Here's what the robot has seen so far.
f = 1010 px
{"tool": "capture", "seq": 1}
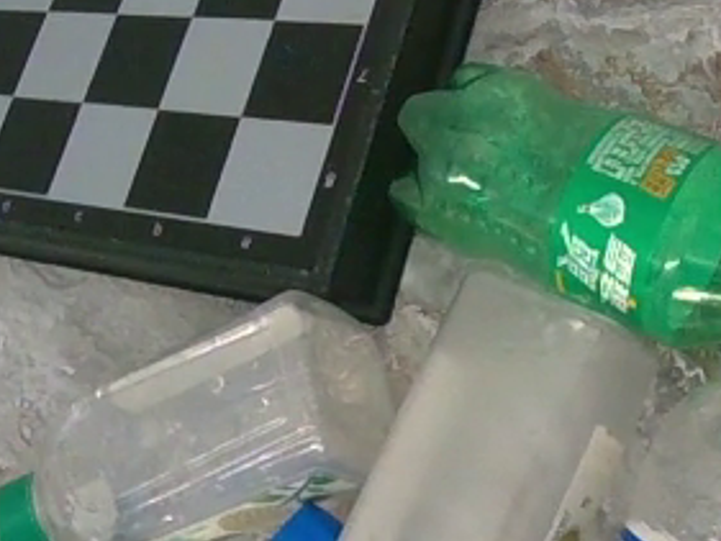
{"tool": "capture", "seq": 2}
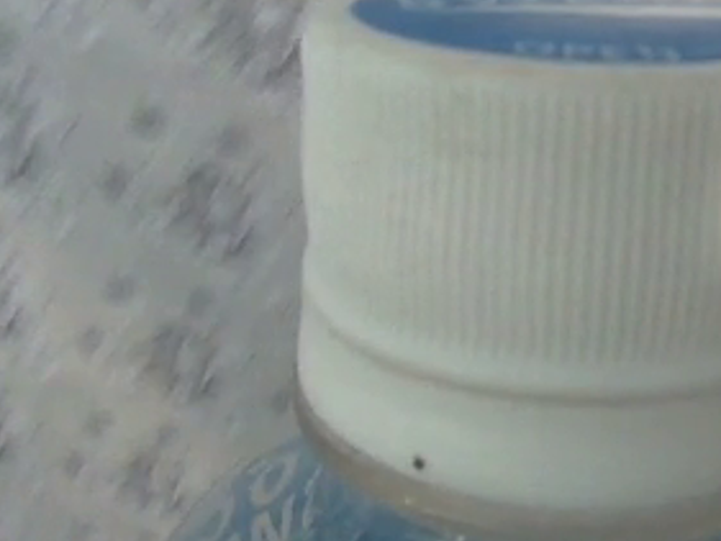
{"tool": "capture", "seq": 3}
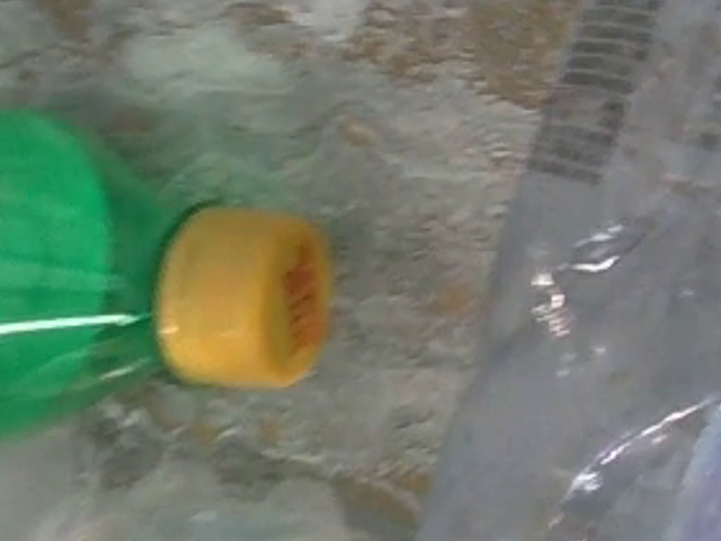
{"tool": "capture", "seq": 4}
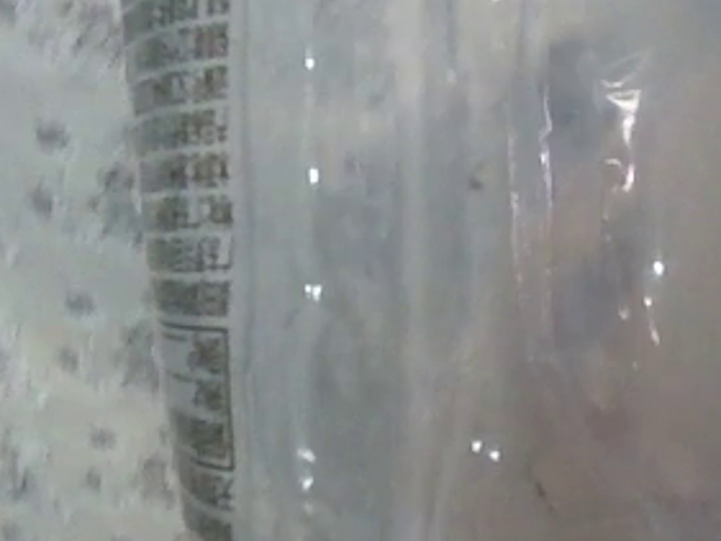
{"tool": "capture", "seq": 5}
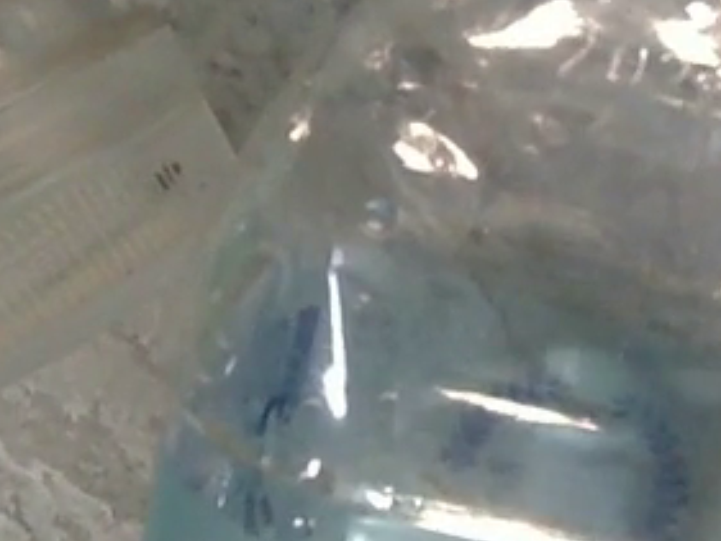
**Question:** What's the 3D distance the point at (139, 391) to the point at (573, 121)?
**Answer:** Roughly 5.6 centimeters in a straight line.

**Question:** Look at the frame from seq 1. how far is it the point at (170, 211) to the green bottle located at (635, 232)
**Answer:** ~17.9 centimeters

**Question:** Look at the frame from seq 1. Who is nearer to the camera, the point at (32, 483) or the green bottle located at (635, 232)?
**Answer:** The green bottle located at (635, 232) is closer to the camera.

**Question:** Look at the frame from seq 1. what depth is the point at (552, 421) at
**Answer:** Its depth is about 26.5 centimeters.

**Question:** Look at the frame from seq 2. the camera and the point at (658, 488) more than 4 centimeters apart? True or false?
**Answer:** true

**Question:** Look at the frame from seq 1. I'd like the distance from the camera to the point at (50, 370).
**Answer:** It's 43.5 centimeters away.

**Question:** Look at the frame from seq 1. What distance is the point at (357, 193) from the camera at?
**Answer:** I'd say 33.4 centimeters.

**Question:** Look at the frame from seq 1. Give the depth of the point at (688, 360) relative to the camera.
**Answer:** I'd estimate 30.4 centimeters.

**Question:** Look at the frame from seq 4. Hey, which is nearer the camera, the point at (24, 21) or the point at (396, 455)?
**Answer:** Closer: the point at (396, 455)

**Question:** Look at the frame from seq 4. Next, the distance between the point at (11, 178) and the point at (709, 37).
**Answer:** I'd say 39.8 centimeters.

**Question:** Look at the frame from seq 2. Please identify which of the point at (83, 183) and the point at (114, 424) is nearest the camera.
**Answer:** That would be the point at (83, 183).

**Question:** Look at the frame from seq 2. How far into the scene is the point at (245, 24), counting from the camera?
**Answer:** It's about 36.2 centimeters away.

